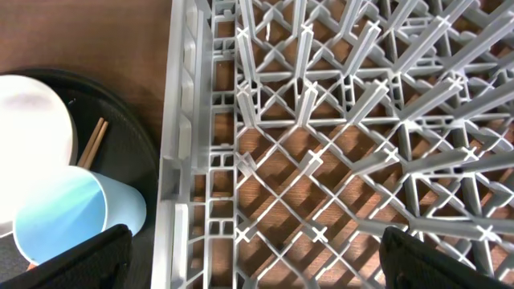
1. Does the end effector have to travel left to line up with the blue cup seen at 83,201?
yes
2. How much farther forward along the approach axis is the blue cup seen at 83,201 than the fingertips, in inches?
about 5.3 inches
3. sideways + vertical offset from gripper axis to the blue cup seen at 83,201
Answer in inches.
left: 6.7 inches, then down: 3.4 inches
